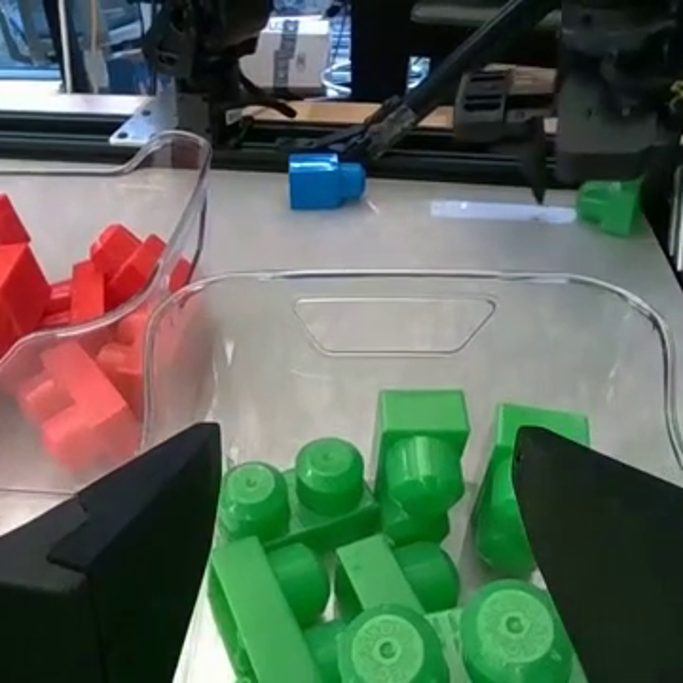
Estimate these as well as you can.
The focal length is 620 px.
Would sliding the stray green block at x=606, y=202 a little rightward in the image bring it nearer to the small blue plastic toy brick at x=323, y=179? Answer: no
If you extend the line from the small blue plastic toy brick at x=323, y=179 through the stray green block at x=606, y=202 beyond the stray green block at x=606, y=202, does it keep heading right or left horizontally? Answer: right
